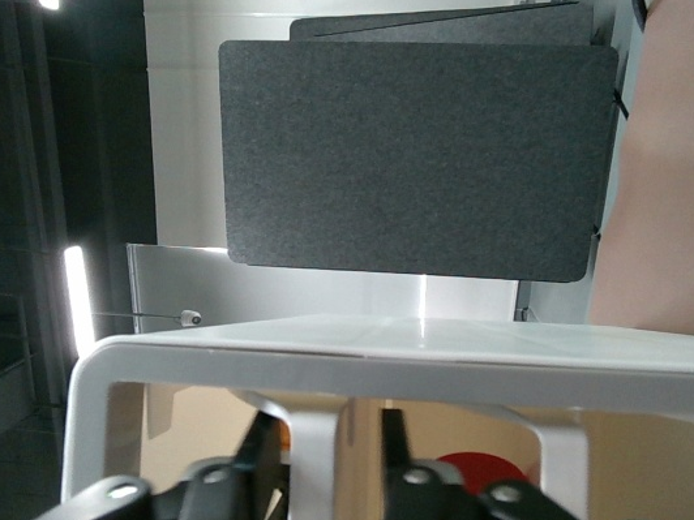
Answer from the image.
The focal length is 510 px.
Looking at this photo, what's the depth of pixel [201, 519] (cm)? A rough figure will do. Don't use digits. ten centimetres
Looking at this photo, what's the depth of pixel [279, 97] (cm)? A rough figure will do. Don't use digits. two hundred fifty-four centimetres
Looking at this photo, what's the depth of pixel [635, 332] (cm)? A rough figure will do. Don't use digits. thirty-four centimetres
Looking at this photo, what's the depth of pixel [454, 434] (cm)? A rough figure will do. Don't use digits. nineteen centimetres
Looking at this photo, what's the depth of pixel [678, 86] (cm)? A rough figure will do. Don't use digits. thirty-nine centimetres
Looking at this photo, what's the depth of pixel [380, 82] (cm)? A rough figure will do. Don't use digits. two hundred forty-five centimetres
